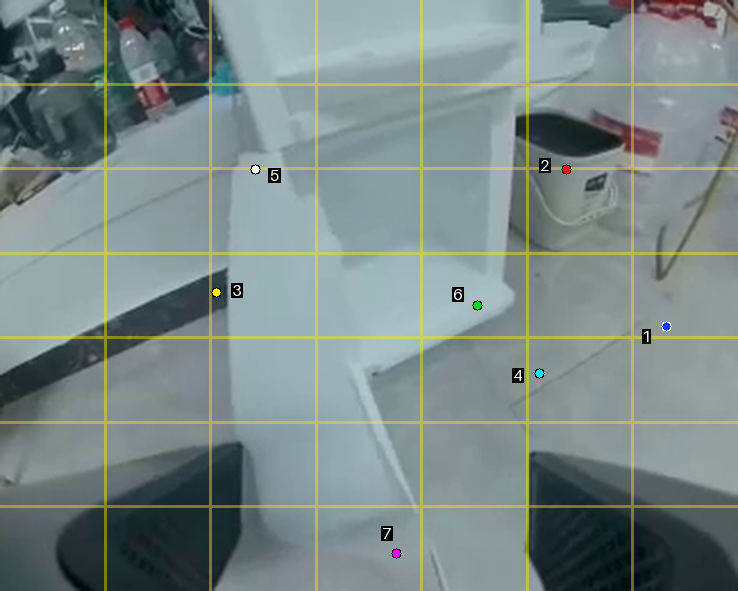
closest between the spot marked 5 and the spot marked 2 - The spot marked 5.
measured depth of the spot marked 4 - 50.5 cm.
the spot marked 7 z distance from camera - 37.6 cm.
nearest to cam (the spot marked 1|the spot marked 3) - The spot marked 1.
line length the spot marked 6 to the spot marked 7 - 38.6 cm.
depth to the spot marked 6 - 55.4 cm.
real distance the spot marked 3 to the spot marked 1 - 89.8 cm.
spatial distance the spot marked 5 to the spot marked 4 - 49.1 cm.
